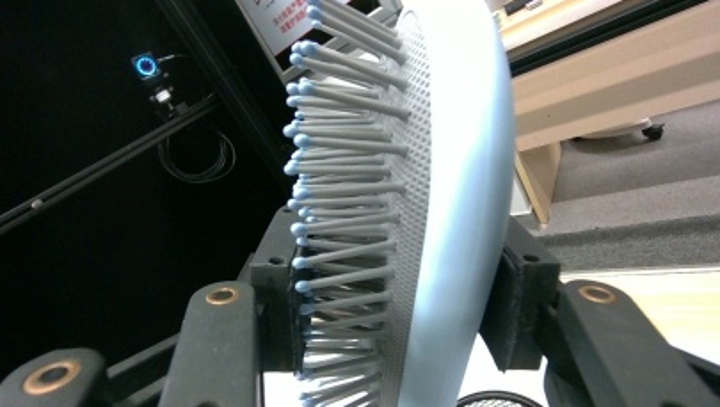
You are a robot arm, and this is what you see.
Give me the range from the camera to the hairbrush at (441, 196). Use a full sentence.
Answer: The range from the camera to the hairbrush at (441, 196) is 2.7 inches.
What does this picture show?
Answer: A close-up of a light blue brush with grey, blue-tipped bristles sits between two dark gripper fingers, with a black backdrop and a glowing blue ring-shaped light on the left and pale wooden furniture on a grey floor to the right.
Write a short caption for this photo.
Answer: A pale blue hairbrush held between the jaws of a black gripper.
